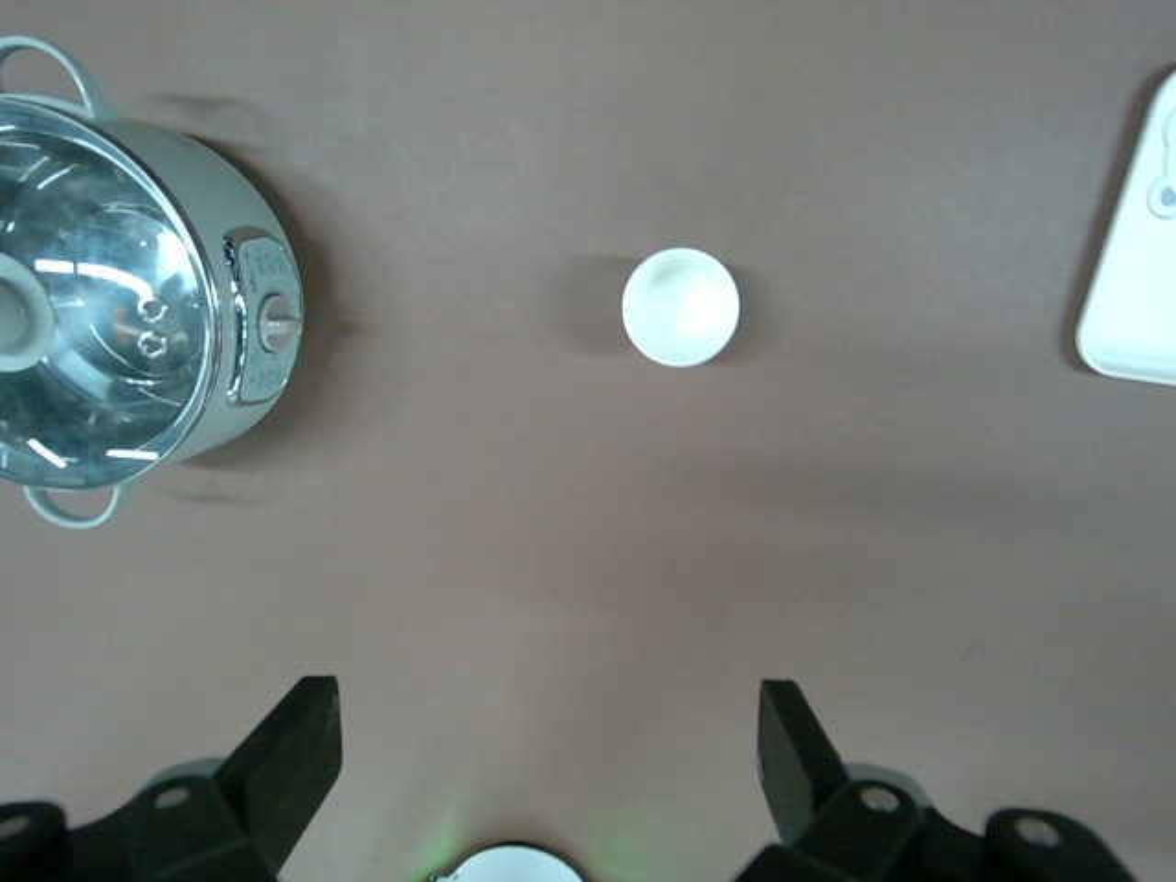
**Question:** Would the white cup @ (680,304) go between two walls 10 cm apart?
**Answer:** yes

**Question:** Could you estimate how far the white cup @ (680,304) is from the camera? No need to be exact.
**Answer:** approx. 51 cm

